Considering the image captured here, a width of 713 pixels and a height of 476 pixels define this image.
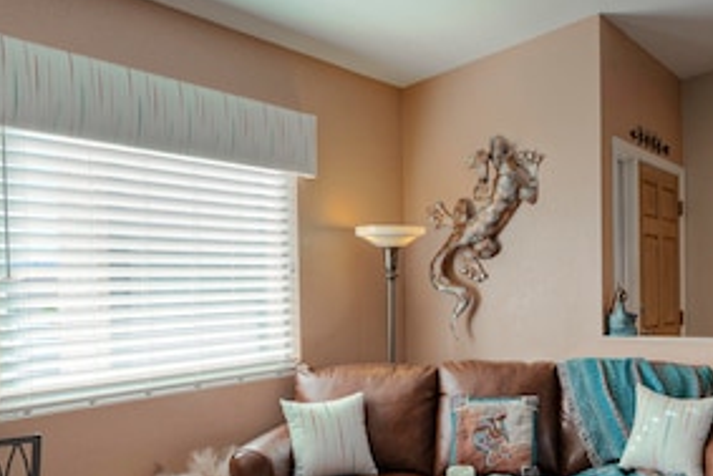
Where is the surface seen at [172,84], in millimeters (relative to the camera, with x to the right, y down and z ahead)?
(-718, -608, 3396)

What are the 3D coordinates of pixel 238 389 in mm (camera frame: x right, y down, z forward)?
(-525, 704, 3658)

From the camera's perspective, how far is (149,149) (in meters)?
3.33

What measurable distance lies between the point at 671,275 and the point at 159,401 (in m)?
3.34

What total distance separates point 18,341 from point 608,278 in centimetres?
267

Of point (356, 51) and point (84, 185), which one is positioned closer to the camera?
point (84, 185)

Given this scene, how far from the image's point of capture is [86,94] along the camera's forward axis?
310cm

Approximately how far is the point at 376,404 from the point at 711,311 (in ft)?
9.26

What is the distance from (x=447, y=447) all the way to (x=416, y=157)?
1855 millimetres

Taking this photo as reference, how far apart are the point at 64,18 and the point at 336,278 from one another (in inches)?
68.5

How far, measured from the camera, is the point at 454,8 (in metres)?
3.69

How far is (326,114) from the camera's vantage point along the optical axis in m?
4.15

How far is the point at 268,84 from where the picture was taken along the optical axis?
3.87 metres

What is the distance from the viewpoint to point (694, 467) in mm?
2856

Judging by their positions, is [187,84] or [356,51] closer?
[187,84]

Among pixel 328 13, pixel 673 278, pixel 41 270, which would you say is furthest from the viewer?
pixel 673 278

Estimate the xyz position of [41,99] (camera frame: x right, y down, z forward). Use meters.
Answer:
(-1.07, -0.46, 2.97)

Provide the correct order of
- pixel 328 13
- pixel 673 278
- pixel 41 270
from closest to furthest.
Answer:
pixel 41 270, pixel 328 13, pixel 673 278

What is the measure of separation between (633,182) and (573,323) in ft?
3.31

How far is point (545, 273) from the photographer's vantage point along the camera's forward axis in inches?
159

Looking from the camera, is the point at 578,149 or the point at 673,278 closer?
the point at 578,149

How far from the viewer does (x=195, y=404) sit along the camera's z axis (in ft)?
11.4

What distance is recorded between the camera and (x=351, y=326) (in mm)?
4273
